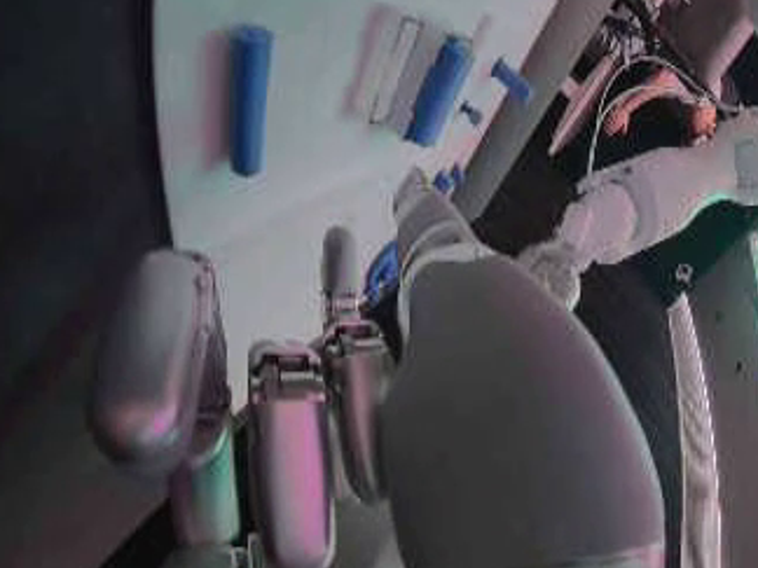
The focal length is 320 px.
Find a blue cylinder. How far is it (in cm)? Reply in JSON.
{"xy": [251, 47], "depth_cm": 8.2}
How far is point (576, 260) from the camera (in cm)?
38.9
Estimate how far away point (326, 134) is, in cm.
16.3
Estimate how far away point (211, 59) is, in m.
0.085
